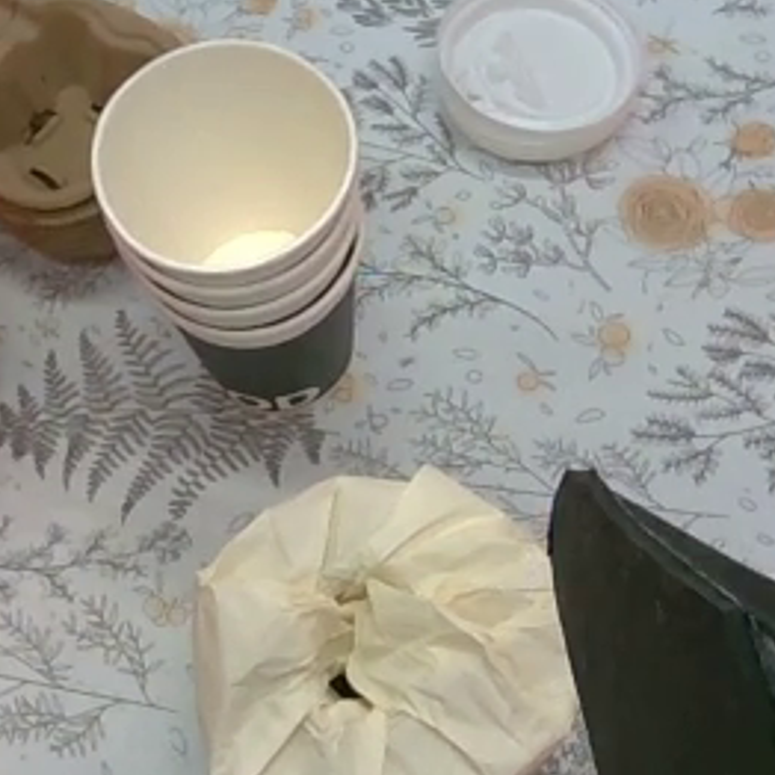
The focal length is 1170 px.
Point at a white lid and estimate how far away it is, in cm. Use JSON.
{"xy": [539, 54], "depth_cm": 53.8}
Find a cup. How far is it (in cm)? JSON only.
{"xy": [223, 164], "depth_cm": 42.9}
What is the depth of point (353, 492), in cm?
36.2
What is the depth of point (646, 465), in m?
0.469
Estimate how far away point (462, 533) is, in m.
0.351
